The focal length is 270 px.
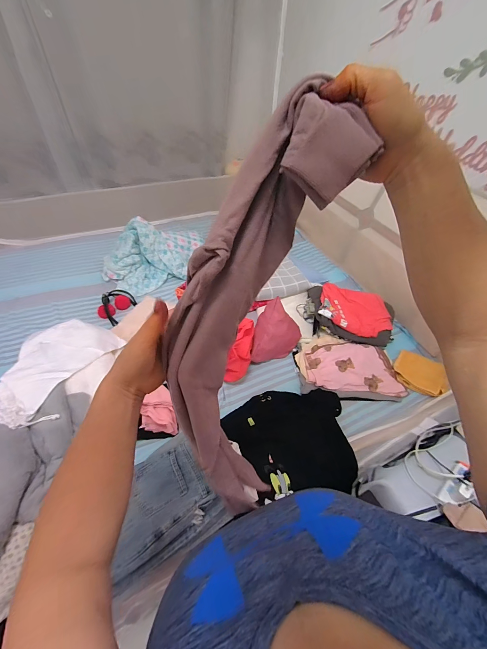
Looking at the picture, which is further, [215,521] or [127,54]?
[127,54]

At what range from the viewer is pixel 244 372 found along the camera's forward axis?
103.4 cm

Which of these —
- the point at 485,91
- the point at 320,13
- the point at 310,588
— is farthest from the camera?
the point at 320,13

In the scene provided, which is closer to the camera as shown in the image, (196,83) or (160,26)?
(160,26)

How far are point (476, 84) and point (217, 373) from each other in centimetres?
147.2

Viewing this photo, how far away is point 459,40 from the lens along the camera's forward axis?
3.363 ft

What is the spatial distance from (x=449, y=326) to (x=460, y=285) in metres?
0.043

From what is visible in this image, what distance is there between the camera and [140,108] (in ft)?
6.291

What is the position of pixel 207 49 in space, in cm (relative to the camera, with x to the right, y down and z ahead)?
(-23.6, -182.3, 181.8)

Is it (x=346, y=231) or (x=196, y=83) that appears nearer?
(x=346, y=231)

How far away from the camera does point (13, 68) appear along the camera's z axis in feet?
4.792

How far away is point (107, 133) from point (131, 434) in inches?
89.22

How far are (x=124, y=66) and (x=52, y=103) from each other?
1.700 ft

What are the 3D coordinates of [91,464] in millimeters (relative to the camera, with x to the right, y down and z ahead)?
(-158, 145, 284)

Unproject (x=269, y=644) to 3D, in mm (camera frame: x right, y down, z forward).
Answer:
(18, 227, 194)

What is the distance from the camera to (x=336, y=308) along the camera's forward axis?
4.027 feet

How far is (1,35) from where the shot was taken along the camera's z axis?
1.374 meters

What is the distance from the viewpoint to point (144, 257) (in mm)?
1431

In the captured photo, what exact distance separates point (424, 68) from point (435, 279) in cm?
146.9

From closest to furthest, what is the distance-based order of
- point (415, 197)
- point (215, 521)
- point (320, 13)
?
point (415, 197)
point (215, 521)
point (320, 13)

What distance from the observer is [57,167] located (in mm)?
1778

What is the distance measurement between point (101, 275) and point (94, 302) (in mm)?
207

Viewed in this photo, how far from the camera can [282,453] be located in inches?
36.84
